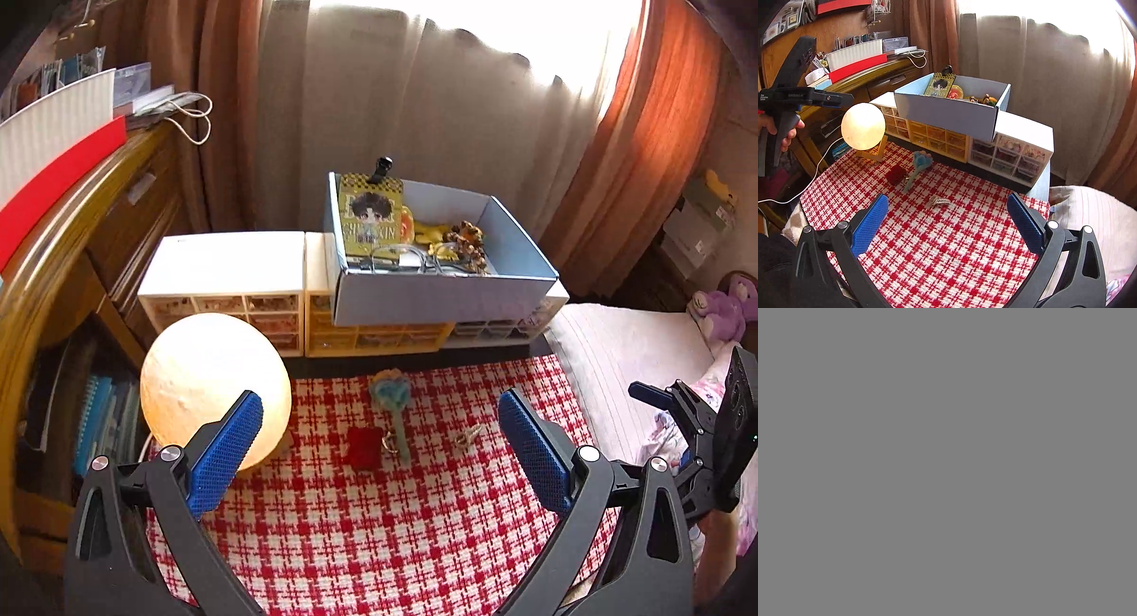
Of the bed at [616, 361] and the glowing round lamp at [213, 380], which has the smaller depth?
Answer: The glowing round lamp
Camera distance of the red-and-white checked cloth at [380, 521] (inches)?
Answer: 9 inches
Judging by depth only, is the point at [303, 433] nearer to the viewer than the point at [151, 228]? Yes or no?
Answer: Yes
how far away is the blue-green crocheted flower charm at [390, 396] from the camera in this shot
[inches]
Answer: 12 inches
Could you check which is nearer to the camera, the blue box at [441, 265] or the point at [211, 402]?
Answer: The point at [211, 402]
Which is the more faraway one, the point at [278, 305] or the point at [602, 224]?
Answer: The point at [602, 224]
